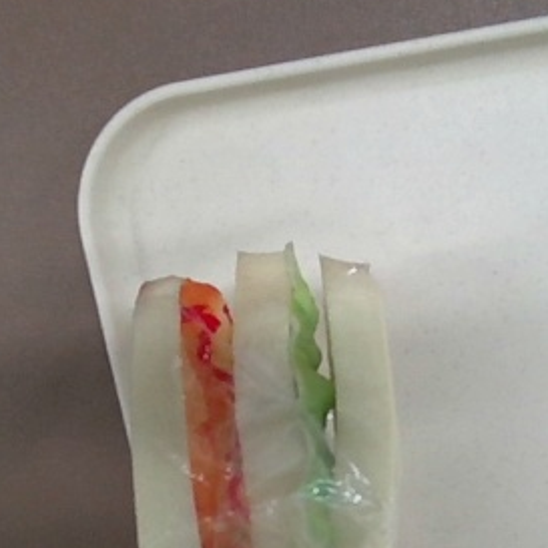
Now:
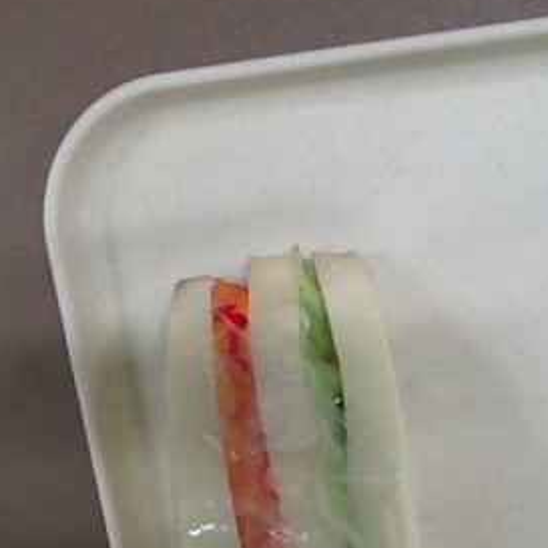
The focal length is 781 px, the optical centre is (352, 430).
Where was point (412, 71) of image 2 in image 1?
[400, 72]
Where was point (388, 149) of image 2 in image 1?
[381, 142]
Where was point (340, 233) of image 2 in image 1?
[341, 219]
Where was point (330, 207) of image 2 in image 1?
[331, 196]
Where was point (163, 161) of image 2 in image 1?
[182, 160]
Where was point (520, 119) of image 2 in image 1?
[498, 111]
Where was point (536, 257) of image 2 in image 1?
[517, 234]
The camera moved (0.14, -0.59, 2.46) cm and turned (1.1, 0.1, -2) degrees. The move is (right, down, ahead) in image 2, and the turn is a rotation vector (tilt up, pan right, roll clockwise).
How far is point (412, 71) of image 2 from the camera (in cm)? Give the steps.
In image 1: (400, 72)
Lens distortion: small
Without the rotation = (400, 72) rotated by (-1.1, -0.1, 2) degrees = (410, 92)
Shift in y = 92 - 71 = 21 px
Pixels from centre = 92 - 430 = -338 px
Depth = (focal length * move down - pixels from centre * move ahead) / shift = (781 * (-0.59) - (-338) * 2.46) / 21 = (-460.79 - (-831.48)) / 21 = 370.69 / 21 = 17.7 cm
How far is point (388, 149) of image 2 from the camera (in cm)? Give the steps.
In image 1: (381, 142)
Lens distortion: small
Without the rotation = (381, 142) rotated by (-1.1, -0.1, 2) degrees = (389, 160)
Shift in y = 160 - 149 = 11 px
Pixels from centre = 160 - 430 = -270 px
Depth = (focal length * move down - pixels from centre * move ahead) / shift = (781 * (-0.59) - (-270) * 2.46) / 11 = (-460.79 - (-664.2)) / 11 = 203.41 / 11 = 18.5 cm
